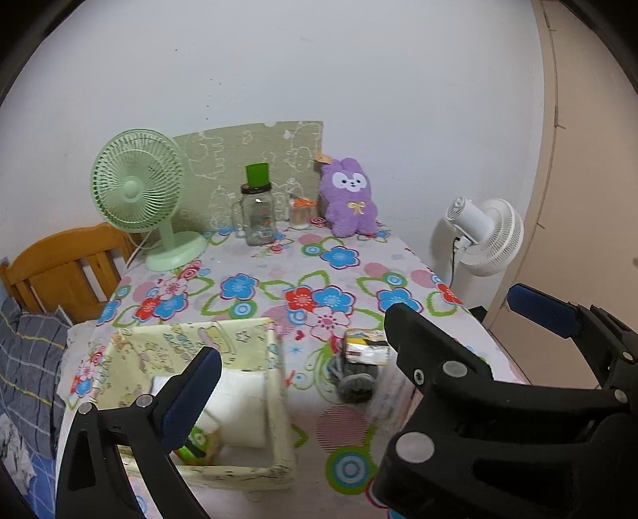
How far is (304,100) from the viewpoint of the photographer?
508 mm

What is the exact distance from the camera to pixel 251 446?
195mm

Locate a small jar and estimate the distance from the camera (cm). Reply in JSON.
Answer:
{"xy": [301, 211], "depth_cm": 60.4}

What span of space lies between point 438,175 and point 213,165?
0.707 meters

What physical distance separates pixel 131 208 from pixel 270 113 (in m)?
0.401

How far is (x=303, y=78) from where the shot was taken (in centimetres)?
47.0

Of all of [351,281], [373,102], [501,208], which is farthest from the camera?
[501,208]

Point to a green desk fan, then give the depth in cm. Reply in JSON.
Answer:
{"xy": [140, 191], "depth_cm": 33.5}

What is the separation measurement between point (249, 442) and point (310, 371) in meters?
0.125

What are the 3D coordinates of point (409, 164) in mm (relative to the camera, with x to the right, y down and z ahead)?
(278, -360, 679)

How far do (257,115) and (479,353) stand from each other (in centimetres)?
69.0

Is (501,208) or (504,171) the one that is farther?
(504,171)

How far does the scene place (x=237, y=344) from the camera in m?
0.242

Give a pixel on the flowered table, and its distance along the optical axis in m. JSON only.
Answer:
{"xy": [279, 275], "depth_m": 0.467}

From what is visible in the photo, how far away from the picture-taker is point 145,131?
0.290 m

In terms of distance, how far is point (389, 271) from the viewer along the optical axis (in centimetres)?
48.0

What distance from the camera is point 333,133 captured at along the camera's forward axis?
0.580 metres

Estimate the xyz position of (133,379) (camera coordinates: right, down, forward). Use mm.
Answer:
(-222, 119, 210)

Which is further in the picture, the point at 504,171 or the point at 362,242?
the point at 504,171

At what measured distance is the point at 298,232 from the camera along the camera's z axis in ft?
2.036

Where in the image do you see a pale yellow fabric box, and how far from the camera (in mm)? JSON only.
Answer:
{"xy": [275, 399], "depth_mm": 170}
